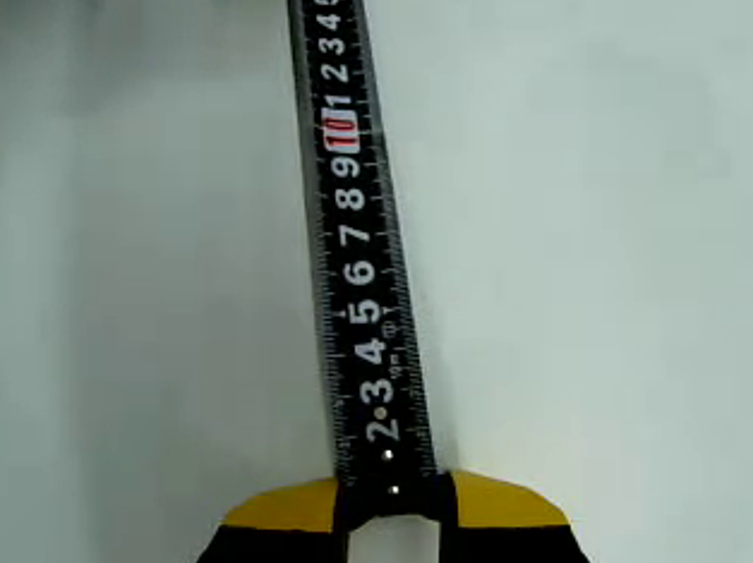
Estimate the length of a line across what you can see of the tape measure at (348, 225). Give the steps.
Actual size: about 2.1 cm
Endpoints: (309, 231), (395, 218)
Size in pixels = sqrt((395 - 309)^2 + (231 - 218)^2) = 87 px
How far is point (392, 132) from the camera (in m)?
0.146
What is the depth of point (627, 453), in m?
0.123
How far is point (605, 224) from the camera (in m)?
0.138
